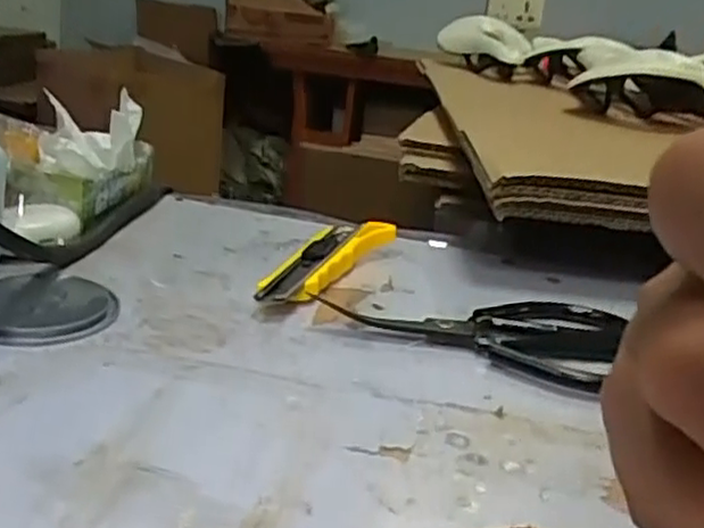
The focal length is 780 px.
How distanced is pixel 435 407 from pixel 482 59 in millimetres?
810

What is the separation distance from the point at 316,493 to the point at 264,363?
10.4 cm

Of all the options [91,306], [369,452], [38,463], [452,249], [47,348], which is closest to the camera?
[38,463]

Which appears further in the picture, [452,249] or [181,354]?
[452,249]

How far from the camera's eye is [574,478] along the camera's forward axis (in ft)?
1.055

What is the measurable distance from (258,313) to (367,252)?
135mm

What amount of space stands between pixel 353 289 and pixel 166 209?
187mm

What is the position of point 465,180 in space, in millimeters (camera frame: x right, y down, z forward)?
(98, -72, 674)

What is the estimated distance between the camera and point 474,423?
35.5 centimetres

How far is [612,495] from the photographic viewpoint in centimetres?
31.3

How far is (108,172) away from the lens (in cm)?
52.3

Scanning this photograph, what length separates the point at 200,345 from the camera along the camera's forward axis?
40.0 centimetres

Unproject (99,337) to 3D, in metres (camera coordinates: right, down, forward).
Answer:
(-0.128, 0.037, 0.390)

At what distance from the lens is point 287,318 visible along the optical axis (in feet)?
1.426

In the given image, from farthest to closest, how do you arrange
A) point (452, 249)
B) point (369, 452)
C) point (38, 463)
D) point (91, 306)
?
1. point (452, 249)
2. point (91, 306)
3. point (369, 452)
4. point (38, 463)

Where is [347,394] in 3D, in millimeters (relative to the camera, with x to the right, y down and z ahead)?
(-2, 61, 366)

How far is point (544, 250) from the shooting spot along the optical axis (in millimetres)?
647

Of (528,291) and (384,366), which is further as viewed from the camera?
(528,291)

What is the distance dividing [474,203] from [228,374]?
1.171 feet

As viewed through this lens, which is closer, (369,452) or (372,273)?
(369,452)

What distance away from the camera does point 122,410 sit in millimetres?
330

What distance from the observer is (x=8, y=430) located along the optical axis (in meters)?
0.307

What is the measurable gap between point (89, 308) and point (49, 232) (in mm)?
96
